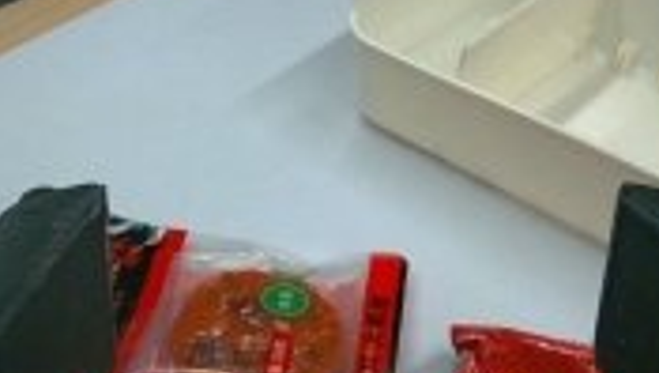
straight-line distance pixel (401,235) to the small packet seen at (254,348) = 10 cm
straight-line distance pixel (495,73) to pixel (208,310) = 18 cm
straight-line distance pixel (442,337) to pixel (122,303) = 12 cm
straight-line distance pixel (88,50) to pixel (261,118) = 11 cm
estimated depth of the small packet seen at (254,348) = 27 cm
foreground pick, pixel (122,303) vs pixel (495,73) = pixel (122,303)
